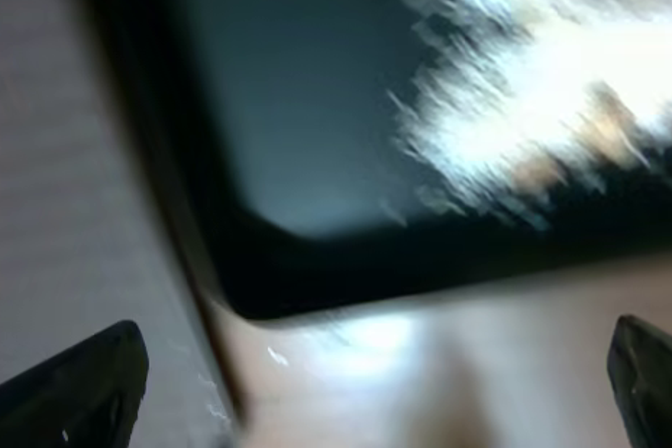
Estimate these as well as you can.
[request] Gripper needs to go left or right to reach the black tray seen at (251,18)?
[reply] left
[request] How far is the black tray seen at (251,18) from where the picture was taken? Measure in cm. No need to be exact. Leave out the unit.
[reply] 20
